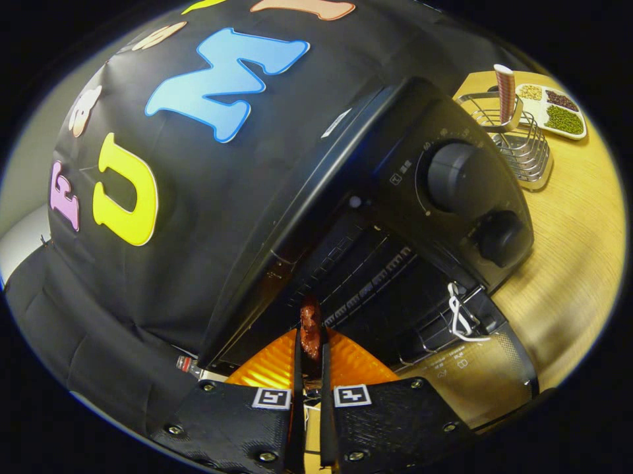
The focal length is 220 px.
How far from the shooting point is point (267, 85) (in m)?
0.317

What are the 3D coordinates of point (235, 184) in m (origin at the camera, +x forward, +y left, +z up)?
(0.407, 0.169, 0.127)

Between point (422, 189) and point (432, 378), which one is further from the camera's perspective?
point (432, 378)

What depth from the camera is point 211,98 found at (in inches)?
12.49

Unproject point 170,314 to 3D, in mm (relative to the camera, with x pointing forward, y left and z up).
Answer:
(583, 529, -318)

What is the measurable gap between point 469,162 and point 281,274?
10.1 cm

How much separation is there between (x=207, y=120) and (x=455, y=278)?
503 millimetres

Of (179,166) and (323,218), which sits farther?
(179,166)

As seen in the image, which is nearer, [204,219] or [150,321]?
[204,219]

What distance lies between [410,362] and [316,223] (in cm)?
15.4

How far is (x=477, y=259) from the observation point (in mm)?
110

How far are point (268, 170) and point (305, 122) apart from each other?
13.3cm

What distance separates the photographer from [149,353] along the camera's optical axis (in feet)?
2.097

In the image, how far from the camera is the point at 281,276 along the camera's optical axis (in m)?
0.097

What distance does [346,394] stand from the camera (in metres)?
0.057

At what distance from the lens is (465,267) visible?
117mm

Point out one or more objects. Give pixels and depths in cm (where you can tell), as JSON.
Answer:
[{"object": "wire basket", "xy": [517, 142]}, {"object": "reddish-brown food", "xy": [310, 329], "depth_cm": 11.3}, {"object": "divided dish", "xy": [553, 108]}, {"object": "wire rack", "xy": [365, 276]}, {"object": "lowered door", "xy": [478, 368]}]

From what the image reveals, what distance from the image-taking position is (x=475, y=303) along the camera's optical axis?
0.125 m
